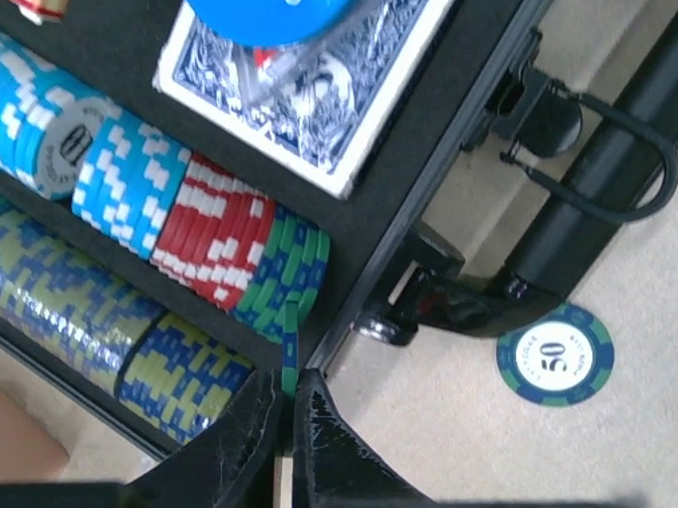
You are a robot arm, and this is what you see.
**Tell me how far into the scene point [170, 433] sits, measured from the camera.**
Looks like 184 millimeters.

**What's the depth to point [400, 372]?**
I'd estimate 227 millimeters.

**Depth of point [232, 305] from the viewer?**
The depth is 171 millimeters.

**Which one is deeper in the image, point [82, 183] or point [480, 221]?**
Point [480, 221] is further.

**What's the camera depth reading for point [397, 284]?**
The depth is 168 millimeters.

